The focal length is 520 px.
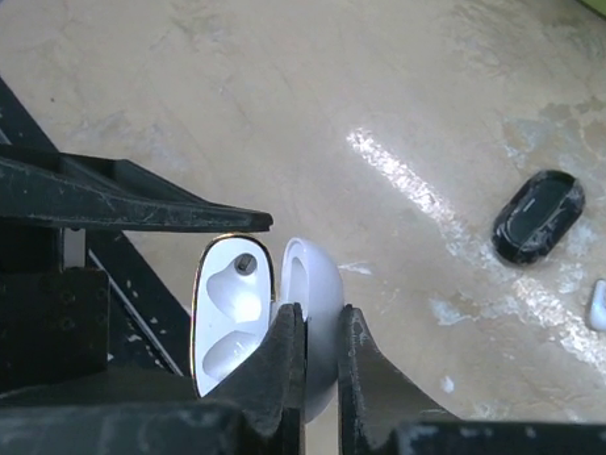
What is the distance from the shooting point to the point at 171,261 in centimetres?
42.3

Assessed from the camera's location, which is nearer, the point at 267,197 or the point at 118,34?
the point at 267,197

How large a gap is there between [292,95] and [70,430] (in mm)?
408

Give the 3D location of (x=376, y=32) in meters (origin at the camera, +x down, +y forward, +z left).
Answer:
(-0.153, 0.412, -0.058)

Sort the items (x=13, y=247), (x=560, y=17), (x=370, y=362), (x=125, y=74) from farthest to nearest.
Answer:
(x=125, y=74)
(x=560, y=17)
(x=13, y=247)
(x=370, y=362)

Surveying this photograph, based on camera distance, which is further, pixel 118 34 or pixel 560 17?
pixel 118 34

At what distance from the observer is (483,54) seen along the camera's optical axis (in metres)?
0.378

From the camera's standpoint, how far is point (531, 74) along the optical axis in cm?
36.2

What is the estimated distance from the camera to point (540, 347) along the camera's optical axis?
0.318 metres

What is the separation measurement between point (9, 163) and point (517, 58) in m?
0.340

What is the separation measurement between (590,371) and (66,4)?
0.565m

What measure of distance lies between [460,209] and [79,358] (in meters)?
0.259

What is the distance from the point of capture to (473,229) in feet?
1.148

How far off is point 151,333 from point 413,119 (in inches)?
10.32

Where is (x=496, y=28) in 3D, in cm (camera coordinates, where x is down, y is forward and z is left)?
(-14.6, 37.9, -14.2)

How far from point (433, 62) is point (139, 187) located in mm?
277

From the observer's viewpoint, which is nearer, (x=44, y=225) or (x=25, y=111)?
(x=44, y=225)

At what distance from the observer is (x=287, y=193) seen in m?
0.403

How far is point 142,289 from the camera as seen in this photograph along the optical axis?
0.426 meters

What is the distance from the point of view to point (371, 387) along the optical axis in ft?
0.277

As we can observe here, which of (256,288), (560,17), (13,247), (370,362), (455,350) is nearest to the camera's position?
(370,362)

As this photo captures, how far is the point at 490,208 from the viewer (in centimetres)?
35.0

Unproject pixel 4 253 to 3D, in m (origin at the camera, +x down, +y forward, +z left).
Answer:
(0.009, 0.187, 0.106)
